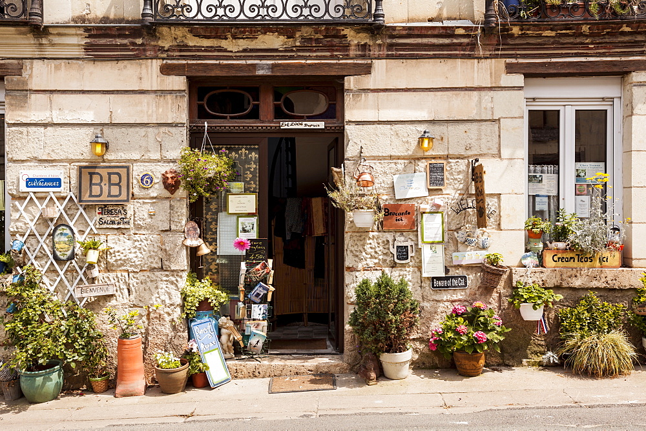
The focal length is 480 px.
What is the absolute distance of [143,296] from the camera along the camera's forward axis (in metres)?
5.79

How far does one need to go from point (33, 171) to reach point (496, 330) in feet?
18.9

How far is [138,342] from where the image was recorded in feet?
17.9

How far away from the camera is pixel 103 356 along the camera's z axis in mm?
5582

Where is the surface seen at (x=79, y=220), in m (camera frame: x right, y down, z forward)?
(-2.91, 0.07, 5.75)

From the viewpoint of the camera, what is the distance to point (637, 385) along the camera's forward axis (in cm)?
527

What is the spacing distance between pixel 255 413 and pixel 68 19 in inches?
200

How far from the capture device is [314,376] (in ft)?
19.0

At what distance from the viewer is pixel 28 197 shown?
5.66 m

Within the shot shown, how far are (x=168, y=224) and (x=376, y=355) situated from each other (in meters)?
2.94

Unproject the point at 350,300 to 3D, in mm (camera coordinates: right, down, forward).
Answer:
(337, 1051, 5906)

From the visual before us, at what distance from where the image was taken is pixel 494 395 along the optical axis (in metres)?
5.14

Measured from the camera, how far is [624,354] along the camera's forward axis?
216 inches

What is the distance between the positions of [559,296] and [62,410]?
5.76 metres

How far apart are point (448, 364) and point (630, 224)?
2.84 m

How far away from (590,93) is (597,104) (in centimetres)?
17

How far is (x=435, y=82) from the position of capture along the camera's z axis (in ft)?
19.4

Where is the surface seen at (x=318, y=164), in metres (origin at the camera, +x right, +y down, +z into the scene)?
(-0.08, -0.92, 8.65)
